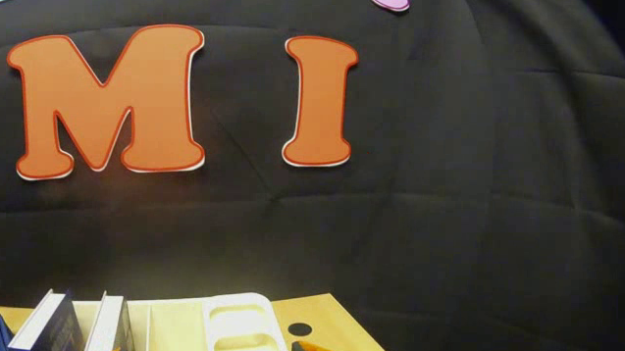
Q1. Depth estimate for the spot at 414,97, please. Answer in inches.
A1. I'd estimate 28.7 in.

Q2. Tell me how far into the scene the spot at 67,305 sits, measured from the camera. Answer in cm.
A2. It's about 27.2 cm away.

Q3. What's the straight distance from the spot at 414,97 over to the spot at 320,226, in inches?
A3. The distance is about 16.5 in.

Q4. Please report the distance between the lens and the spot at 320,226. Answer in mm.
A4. I'd estimate 689 mm.

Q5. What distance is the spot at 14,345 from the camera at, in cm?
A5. Looks like 14.9 cm.

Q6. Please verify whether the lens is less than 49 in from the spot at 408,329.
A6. Yes

